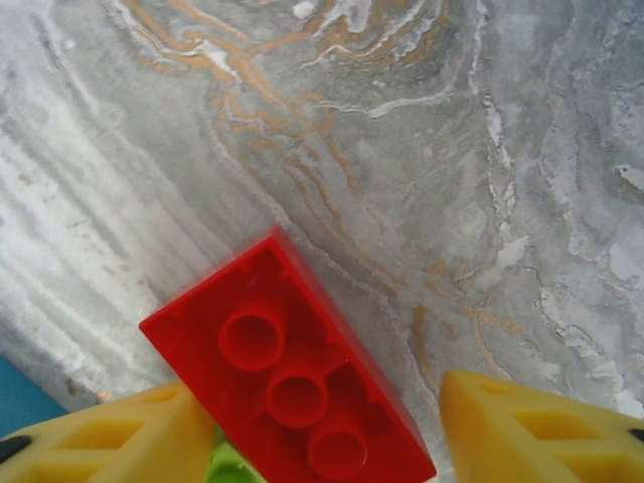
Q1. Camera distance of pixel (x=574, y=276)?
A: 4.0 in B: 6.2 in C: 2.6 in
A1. A

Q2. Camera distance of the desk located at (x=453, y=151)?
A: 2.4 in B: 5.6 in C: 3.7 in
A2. C

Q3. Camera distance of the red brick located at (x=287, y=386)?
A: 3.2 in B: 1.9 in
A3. A

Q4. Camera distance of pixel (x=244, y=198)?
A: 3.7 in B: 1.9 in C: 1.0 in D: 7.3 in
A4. A

